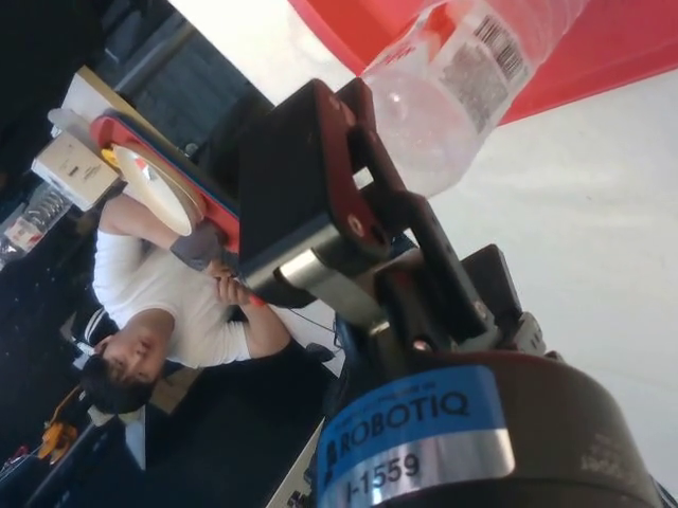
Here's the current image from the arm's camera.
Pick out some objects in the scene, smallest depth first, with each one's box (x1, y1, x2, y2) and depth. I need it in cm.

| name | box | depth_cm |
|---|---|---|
| clear plastic bottle | [363, 0, 588, 197] | 26.1 |
| red plastic tray | [288, 0, 678, 122] | 38.3 |
| red plastic tray | [90, 113, 239, 252] | 127.4 |
| white plate | [113, 145, 204, 236] | 131.9 |
| white cardboard box | [32, 132, 119, 211] | 137.0 |
| clear plastic bottle | [0, 183, 72, 270] | 141.4 |

